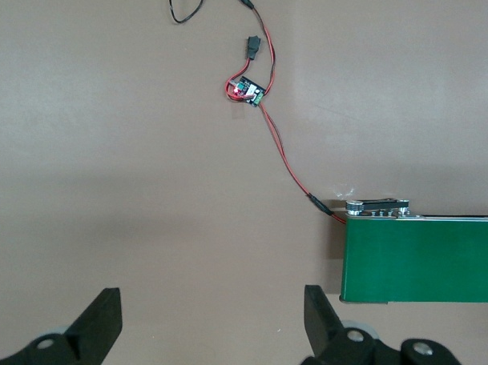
From the fingertips, how would one move along the gripper's axes to arrive at the small circuit board at (248, 90)? right by 1.3 in, up by 7.0 in, forward by 15.7 in
